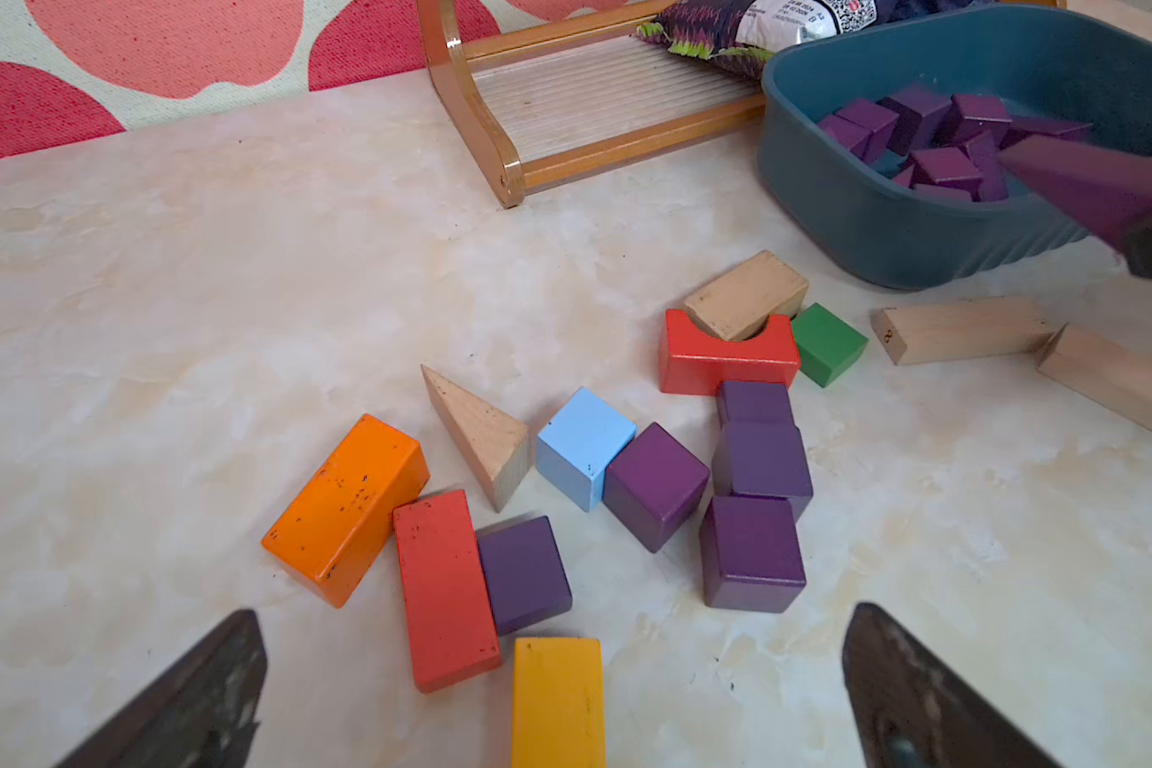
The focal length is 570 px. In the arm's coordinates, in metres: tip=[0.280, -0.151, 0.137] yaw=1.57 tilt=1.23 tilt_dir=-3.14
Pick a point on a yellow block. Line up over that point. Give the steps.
Yellow block: pixel (559, 732)
Going straight down, the gripper lands at: (556, 748)
Error right in the picture ≈ 0.002 m
Error up in the picture ≈ 0.004 m
Picture right, in the arm's axes = (cos(yaw), sin(yaw)) = (cos(1.57), sin(1.57)) = (0.001, 1.000)
Picture up, in the arm's axes = (-sin(yaw), cos(yaw)) = (-1.000, 0.001)
Move = error right · picture right + error up · picture up = 0.002 · (0.001, 1.000) + 0.004 · (-1.000, 0.001) = (-0.004, 0.002) m
Target = tip + move = (0.280, -0.151) + (-0.004, 0.002) = (0.276, -0.149) m
Length of the move = √((-0.004)² + 0.002²) = 0.004 m
Already lined up (within 0.02 m)? 0.004 < 0.02, so yes
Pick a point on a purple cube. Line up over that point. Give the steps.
Purple cube: pixel (753, 565)
Going straight down, the gripper lands at: (556, 748)
Error right in the picture ≈ 0.069 m
Error up in the picture ≈ 0.046 m
Picture right, in the arm's axes = (cos(yaw), sin(yaw)) = (cos(1.57), sin(1.57)) = (0.001, 1.000)
Picture up, in the arm's axes = (-sin(yaw), cos(yaw)) = (-1.000, 0.001)
Move = error right · picture right + error up · picture up = 0.069 · (0.001, 1.000) + 0.046 · (-1.000, 0.001) = (-0.046, 0.069) m
Target = tip + move = (0.280, -0.151) + (-0.046, 0.069) = (0.234, -0.082) m
Length of the move = √((-0.046)² + 0.069²) = 0.083 m
Already lined up (within 0.02 m)? 0.083 ≥ 0.02, so no
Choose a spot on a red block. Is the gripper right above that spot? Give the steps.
Red block: pixel (702, 363)
Going straight down, the gripper lands at: (556, 748)
Error right in the picture ≈ 0.069 m
Error up in the picture ≈ 0.131 m
Picture right, in the arm's axes = (cos(yaw), sin(yaw)) = (cos(1.57), sin(1.57)) = (0.001, 1.000)
Picture up, in the arm's axes = (-sin(yaw), cos(yaw)) = (-1.000, 0.001)
Move = error right · picture right + error up · picture up = 0.069 · (0.001, 1.000) + 0.131 · (-1.000, 0.001) = (-0.131, 0.069) m
Target = tip + move = (0.280, -0.151) + (-0.131, 0.069) = (0.149, -0.082) m
Length of the move = √((-0.131)² + 0.069²) = 0.148 m
Lined up (within 0.02 m)? 0.148 ≥ 0.02, so no
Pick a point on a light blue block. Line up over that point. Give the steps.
Light blue block: pixel (587, 430)
Going straight down, the gripper lands at: (556, 748)
Error right in the picture ≈ 0.015 m
Error up in the picture ≈ 0.097 m
Picture right, in the arm's axes = (cos(yaw), sin(yaw)) = (cos(1.57), sin(1.57)) = (0.001, 1.000)
Picture up, in the arm's axes = (-sin(yaw), cos(yaw)) = (-1.000, 0.001)
Move = error right · picture right + error up · picture up = 0.015 · (0.001, 1.000) + 0.097 · (-1.000, 0.001) = (-0.097, 0.015) m
Target = tip + move = (0.280, -0.151) + (-0.097, 0.015) = (0.183, -0.136) m
Length of the move = √((-0.097)² + 0.015²) = 0.098 m
Already lined up (within 0.02 m)? 0.098 ≥ 0.02, so no
